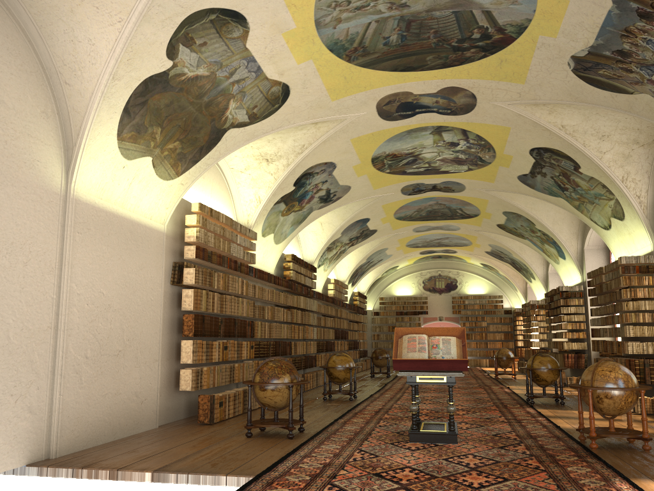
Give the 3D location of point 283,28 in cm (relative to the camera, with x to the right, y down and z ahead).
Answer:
(-75, -398, 988)

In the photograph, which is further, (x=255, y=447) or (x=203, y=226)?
(x=203, y=226)

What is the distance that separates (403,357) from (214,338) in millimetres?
6672

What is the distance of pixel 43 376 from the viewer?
8427 millimetres

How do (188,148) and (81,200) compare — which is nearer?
(81,200)

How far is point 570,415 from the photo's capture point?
43.7 ft

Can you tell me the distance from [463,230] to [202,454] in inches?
895

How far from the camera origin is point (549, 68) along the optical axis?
11254mm

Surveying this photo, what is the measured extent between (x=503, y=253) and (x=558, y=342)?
31.8 ft

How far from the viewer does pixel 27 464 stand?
317 inches

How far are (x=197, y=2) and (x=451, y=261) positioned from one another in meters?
33.9

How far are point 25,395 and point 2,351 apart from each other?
794 mm

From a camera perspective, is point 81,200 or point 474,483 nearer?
point 474,483

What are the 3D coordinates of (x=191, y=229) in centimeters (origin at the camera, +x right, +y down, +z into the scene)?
(-298, -61, 1249)

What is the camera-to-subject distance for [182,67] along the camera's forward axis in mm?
9578

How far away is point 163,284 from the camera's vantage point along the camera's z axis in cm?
1197

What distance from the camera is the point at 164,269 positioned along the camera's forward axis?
12.0 meters

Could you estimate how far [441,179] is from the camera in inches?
803

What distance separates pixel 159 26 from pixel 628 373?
922 centimetres

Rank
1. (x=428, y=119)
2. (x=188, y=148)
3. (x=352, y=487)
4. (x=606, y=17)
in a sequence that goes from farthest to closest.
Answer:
(x=428, y=119)
(x=188, y=148)
(x=606, y=17)
(x=352, y=487)

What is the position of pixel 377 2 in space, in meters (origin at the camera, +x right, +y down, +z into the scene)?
(0.87, -4.35, 9.71)

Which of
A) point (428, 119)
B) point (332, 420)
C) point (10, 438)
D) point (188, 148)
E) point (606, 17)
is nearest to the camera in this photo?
point (10, 438)

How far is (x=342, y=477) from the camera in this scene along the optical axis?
7.14 meters
